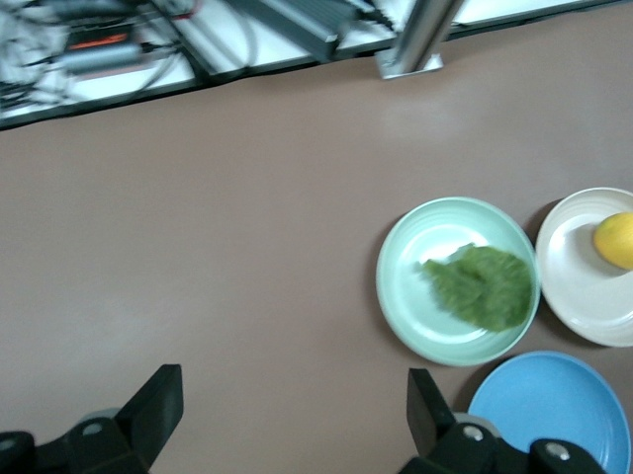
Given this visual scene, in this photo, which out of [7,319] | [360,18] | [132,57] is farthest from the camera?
[360,18]

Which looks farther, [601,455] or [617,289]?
[617,289]

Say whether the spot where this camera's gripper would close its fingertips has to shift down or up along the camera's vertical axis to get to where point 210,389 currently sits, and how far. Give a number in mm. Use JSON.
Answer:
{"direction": "down", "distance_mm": 107}

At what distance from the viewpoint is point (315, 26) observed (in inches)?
18.29

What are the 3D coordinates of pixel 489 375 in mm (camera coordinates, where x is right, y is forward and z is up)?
(194, 435, -154)

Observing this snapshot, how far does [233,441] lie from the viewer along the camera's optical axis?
0.43m

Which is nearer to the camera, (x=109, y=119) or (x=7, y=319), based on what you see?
(x=7, y=319)

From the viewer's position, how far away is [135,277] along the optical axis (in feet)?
1.47

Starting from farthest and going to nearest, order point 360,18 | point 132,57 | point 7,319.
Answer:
point 360,18 > point 132,57 > point 7,319

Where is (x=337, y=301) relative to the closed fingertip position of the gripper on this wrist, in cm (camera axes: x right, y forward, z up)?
(3.2, 29.8, -1.1)

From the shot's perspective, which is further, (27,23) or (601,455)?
(27,23)

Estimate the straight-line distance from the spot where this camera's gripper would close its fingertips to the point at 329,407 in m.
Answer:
0.31

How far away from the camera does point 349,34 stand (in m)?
0.52

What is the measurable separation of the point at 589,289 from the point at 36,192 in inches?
27.43

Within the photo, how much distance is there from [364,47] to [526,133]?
0.819 ft

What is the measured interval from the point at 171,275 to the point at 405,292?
0.913 ft

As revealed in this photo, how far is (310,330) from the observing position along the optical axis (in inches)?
17.88

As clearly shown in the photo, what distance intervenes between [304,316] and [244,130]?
24.5 cm

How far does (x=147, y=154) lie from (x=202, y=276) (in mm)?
169

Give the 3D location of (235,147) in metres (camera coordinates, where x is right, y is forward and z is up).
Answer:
(-0.106, 0.483, 0.118)

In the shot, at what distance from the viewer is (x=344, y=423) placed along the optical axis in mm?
440

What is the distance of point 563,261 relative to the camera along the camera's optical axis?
1.601ft

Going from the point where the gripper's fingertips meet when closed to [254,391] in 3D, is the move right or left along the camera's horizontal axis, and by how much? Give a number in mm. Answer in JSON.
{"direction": "left", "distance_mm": 64}

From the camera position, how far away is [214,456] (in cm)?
42.4

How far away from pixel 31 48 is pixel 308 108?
1.168ft

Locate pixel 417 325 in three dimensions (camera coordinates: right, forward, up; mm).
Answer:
(115, 450, -99)

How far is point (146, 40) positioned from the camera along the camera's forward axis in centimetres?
48.9
